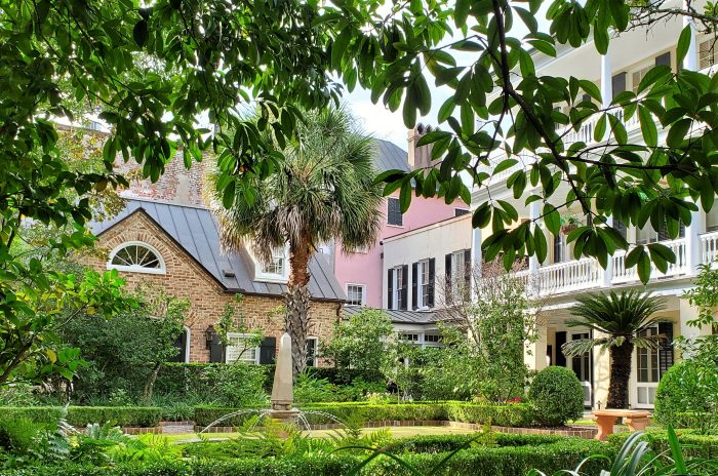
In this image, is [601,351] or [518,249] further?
[601,351]

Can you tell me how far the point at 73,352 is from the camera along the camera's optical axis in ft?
12.8

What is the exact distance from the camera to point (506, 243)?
2496mm

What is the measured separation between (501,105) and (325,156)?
18.0 meters

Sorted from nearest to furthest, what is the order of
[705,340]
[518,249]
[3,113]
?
1. [518,249]
2. [3,113]
3. [705,340]

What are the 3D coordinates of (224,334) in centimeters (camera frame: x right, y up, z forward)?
(-371, -267, 2164)

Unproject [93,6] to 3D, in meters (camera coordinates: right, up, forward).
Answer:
(-1.40, 1.22, 4.15)

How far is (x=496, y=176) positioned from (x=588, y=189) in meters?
20.4

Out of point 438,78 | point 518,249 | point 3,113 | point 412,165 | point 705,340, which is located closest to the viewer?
point 438,78

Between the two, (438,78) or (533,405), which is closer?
(438,78)

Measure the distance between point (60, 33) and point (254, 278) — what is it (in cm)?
2163

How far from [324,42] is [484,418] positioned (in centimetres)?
1457

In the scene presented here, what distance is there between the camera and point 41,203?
11.8 ft

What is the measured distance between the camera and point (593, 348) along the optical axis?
21.3m

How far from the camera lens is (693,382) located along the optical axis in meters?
10.1

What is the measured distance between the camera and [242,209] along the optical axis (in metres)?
20.4

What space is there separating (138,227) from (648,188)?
71.3ft

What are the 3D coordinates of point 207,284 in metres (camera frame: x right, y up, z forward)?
(-4.60, -1.42, 23.92)

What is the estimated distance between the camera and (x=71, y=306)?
14.4 feet

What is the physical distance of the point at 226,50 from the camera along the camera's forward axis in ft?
13.0

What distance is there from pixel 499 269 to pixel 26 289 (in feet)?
58.1

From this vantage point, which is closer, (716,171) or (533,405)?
(716,171)

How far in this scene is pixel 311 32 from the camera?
4.27 metres
